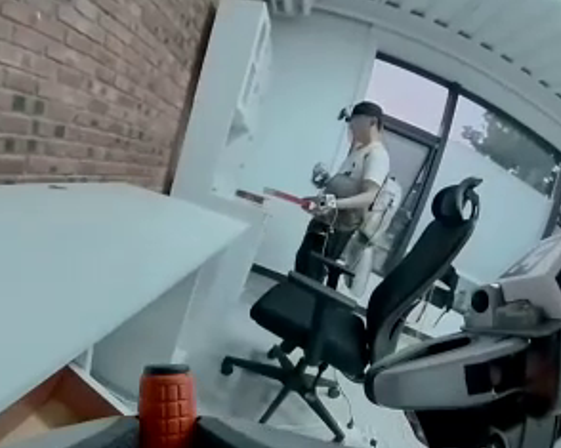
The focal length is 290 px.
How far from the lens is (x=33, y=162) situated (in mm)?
648

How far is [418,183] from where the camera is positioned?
10.676 ft

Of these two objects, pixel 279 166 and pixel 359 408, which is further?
pixel 279 166

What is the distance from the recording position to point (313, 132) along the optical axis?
2.903 metres

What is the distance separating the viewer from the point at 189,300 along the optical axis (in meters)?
0.833

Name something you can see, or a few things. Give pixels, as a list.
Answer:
- person (355,182)

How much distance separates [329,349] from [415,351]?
859mm

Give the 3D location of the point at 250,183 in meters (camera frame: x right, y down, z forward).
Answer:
(-0.281, -0.401, 2.933)

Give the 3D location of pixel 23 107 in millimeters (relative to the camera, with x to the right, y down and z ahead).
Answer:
(-649, -362, 565)

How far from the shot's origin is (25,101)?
0.567 m

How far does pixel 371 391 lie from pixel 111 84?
1.203 metres

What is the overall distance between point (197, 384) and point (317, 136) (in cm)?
246.2

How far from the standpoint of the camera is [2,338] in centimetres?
14.7

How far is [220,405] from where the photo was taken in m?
1.070

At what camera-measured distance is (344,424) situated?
1.294 m

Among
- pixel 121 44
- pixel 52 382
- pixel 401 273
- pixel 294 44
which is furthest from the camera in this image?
pixel 294 44

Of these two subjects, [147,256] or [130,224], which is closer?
[147,256]

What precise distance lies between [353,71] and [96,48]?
2593 mm
